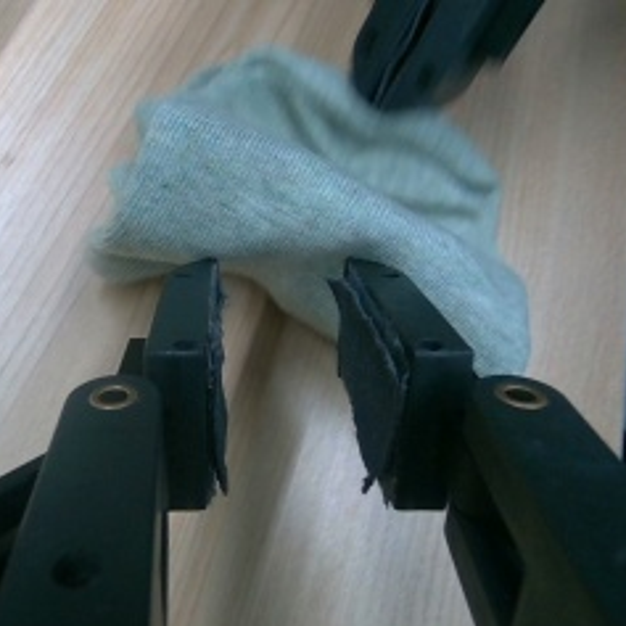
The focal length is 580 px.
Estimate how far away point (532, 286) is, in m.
0.146
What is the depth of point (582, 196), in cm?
15.8
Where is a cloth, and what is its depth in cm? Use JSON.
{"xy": [281, 180], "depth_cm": 9.9}
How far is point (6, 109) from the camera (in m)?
0.144
